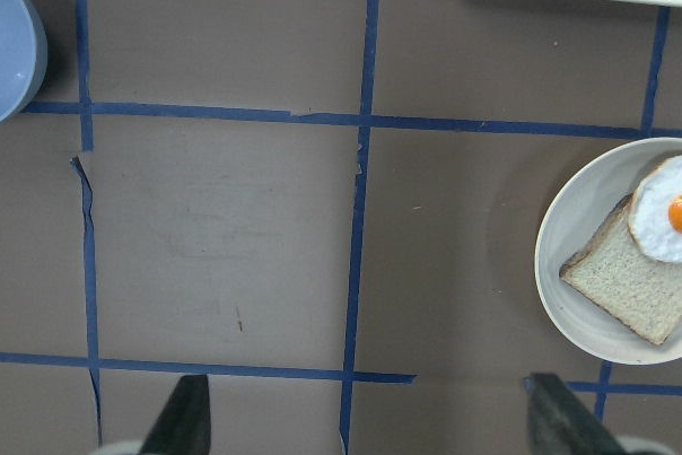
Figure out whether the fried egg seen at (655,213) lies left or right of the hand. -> right
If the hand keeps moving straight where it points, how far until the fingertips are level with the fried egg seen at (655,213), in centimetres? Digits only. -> 27.7
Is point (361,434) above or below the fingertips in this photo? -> below
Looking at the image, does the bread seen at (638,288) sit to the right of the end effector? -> yes
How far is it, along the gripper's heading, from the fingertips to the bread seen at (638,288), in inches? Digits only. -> 11.4
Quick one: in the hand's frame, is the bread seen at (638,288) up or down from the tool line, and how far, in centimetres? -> down 5.2
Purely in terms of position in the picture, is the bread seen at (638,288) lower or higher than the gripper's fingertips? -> higher
